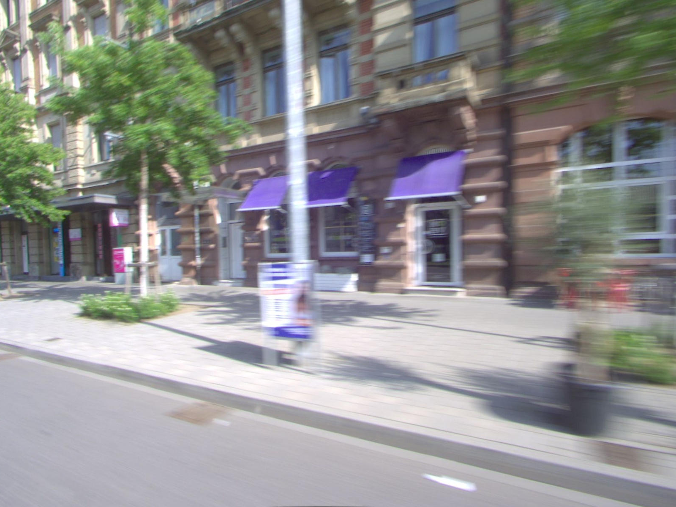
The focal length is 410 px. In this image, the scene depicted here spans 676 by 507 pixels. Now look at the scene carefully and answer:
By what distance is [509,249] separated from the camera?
1016 cm

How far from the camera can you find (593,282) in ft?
10.5

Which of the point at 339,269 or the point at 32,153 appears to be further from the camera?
the point at 32,153

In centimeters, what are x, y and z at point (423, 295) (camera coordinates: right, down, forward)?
(220, 104, 1084)

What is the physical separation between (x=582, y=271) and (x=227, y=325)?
602cm

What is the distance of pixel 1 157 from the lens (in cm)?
1380

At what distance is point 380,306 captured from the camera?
938cm

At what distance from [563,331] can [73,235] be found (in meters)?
20.3

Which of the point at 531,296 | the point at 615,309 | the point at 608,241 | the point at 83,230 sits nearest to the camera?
the point at 608,241

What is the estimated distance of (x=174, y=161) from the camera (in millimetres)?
9263

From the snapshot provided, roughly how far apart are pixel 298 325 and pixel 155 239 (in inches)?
536

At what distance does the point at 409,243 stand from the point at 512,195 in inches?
109

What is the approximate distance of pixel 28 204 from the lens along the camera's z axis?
13913 millimetres

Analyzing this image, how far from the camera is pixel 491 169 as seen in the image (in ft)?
33.5

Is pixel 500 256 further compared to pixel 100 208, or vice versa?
pixel 100 208

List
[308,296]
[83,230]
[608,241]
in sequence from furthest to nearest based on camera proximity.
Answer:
[83,230], [308,296], [608,241]

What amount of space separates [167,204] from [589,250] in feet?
51.9

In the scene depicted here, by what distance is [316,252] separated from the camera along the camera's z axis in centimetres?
1304

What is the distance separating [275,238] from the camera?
1402 centimetres

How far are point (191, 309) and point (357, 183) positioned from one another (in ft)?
18.9

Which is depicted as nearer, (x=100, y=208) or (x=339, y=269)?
(x=339, y=269)

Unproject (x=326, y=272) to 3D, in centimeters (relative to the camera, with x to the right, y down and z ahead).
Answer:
(-35, 56, 1256)

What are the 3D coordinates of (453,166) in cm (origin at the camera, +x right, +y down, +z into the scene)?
(279, -204, 1026)
